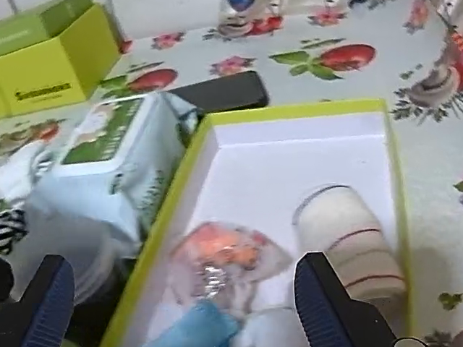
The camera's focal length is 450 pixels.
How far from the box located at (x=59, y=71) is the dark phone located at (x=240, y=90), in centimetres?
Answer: I'd say 24.9 cm.
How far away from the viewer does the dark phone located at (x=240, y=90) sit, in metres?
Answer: About 0.458 m.
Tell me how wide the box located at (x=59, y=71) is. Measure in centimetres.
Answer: It's about 9.4 cm across.
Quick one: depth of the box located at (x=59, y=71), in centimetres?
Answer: I'd estimate 56.4 cm.
